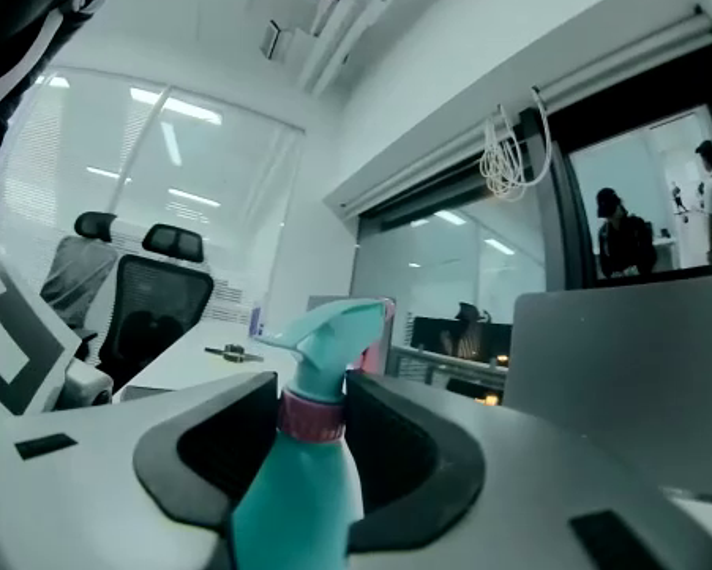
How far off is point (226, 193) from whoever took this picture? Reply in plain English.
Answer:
From the look of it, point (226, 193) is 142 cm from the camera.
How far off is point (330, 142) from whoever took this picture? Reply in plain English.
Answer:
From the look of it, point (330, 142) is 176 cm from the camera.
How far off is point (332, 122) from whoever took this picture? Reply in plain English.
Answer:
From the look of it, point (332, 122) is 177 cm from the camera.
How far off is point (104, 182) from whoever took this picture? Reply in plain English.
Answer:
From the look of it, point (104, 182) is 95 cm from the camera.
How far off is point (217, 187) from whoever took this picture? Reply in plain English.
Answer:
From the look of it, point (217, 187) is 138 cm from the camera.
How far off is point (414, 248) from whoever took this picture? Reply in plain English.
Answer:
From the look of it, point (414, 248) is 166 cm from the camera.
